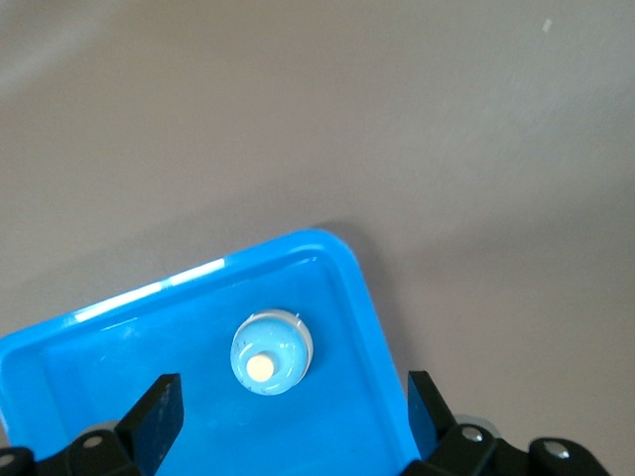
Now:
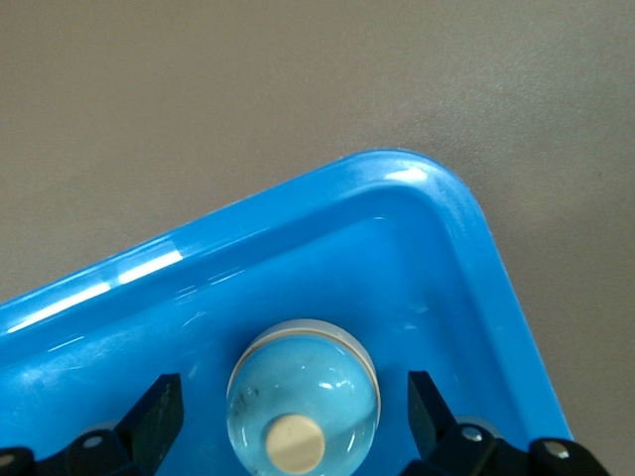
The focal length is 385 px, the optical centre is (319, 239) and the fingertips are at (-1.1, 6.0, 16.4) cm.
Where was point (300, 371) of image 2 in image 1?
[268, 336]
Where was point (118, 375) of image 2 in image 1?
[177, 332]
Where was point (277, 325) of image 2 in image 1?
[261, 312]
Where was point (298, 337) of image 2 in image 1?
[269, 319]
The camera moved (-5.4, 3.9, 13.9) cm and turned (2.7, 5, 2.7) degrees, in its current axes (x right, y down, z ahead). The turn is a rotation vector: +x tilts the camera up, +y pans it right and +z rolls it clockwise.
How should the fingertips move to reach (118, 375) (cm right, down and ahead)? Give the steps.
In image 1: (177, 332)
Lens distortion: small
Without the rotation = (177, 332) rotated by (-2.7, -5, -2.7) degrees = (141, 363)
Disparity in x = 141 - 118 = 23 px
Pixels from centre = 141 - 319 = -178 px
Depth = (focal length × move right - pixels from centre × move ahead) / disparity = (385 × (-5.4) - (-178) × 13.9) / 23 = (-2079 - (-2474.2)) / 23 = 395.2 / 23 = 17.2 cm
Right of the camera ≈ -9.1 cm
Down from the camera ≈ 6.2 cm
From the fingertips = (right, down, depth) - fingertips = (-9.1, 6.2, 17.2) - (-1.1, 6.0, 16.4) = (-8.0, 0.2, 0.8) cm
Between the fingers? no
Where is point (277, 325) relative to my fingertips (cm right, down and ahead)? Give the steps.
In image 1: (261, 312)
Lens distortion: small
Without the rotation = (261, 312) rotated by (-2.7, -5, -2.7) degrees = (229, 336)
Disparity in x = 229 - 277 = -48 px
Pixels from centre = 229 - 319 = -90 px
Depth = (focal length × move right - pixels from centre × move ahead) / disparity = (385 × (-5.4) - (-90) × 13.9) / (-48) = (-2079 - (-1251)) / (-48) = -828 / (-48) = 17.2 cm
Right of the camera = (x - centre x) × depth / focal length = (277 - 319) × 17.2 / 385 = -1.9 cm
Down from the camera = (y - centre y) × depth / focal length = (325 - 239) × 17.2 / 385 = 3.8 cm
From the fingertips = (right, down, depth) - fingertips = (-1.9, 3.8, 17.2) - (-1.1, 6.0, 16.4) = (-0.8, -2.2, 0.8) cm
Between the fingers? no
